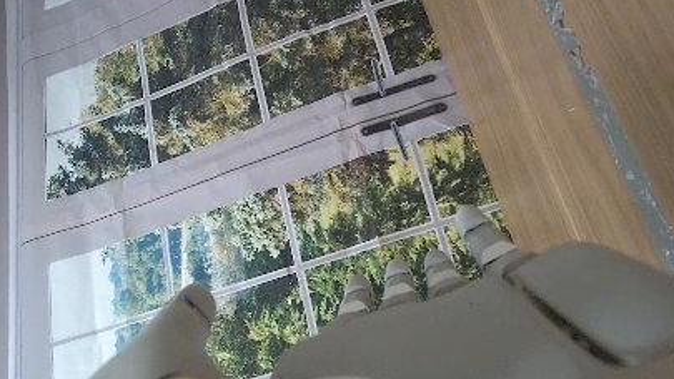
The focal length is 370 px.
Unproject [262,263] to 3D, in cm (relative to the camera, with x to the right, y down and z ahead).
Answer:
(-10.9, 9.9, 52.7)

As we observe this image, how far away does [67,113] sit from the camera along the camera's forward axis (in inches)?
26.12

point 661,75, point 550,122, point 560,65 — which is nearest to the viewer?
point 661,75

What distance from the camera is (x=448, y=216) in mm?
507

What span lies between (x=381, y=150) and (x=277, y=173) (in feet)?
0.521

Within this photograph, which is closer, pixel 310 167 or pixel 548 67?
pixel 548 67

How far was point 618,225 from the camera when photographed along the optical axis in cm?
26.1

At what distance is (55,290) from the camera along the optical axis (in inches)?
22.33

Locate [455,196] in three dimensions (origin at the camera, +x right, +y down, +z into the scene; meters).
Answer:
(0.161, 0.011, 0.512)

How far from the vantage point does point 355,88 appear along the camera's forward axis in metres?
0.572

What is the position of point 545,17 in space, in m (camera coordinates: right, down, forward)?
(0.151, -0.115, 0.282)

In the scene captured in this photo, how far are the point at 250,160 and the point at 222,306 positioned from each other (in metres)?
0.205

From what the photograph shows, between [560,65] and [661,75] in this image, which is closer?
[661,75]

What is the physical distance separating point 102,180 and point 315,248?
0.385m

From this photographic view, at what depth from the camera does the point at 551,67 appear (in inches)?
11.41

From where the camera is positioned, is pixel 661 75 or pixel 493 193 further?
pixel 493 193

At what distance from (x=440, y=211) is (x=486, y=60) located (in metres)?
0.186

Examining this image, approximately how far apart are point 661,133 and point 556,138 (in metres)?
0.107

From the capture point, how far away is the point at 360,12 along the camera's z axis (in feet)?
2.007

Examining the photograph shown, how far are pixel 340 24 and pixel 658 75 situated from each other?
0.482 metres

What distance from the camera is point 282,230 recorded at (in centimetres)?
53.5

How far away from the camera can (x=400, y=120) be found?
0.549m

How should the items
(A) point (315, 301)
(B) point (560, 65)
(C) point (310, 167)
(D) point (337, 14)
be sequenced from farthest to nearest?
(D) point (337, 14), (C) point (310, 167), (A) point (315, 301), (B) point (560, 65)
